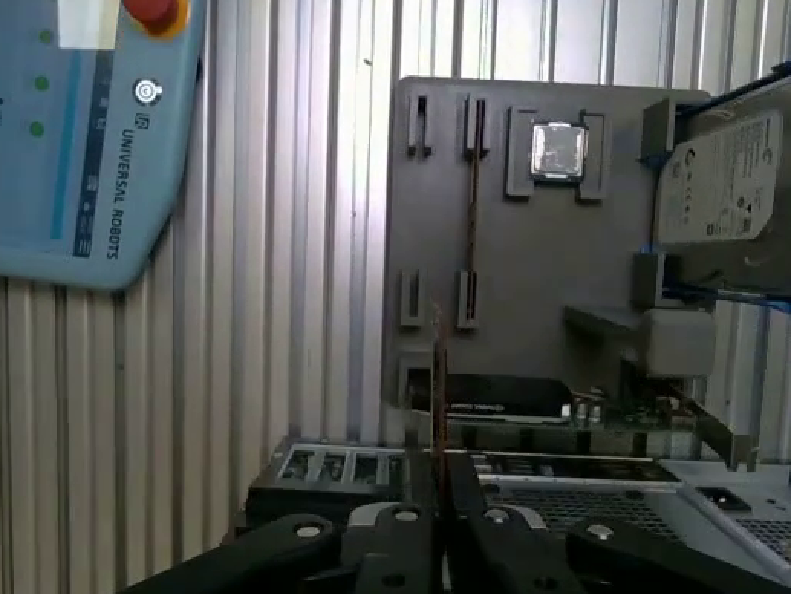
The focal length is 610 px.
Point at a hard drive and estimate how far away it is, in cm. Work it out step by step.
Pixel: (738, 201)
Edge pixels: (750, 293), (771, 81)
Size in pixels = sqrt((771 - 750)^2 + (293 - 81)^2) = 213 px
True size ≈ 10.0 cm
Distance from the camera = focal length * true size / size in pixels = 610 * 10.0 / 213 = 28.6 cm
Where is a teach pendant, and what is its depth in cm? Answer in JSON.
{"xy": [40, 117], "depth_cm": 36.5}
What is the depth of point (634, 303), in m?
0.394
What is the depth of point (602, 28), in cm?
39.2
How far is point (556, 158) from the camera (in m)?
0.379
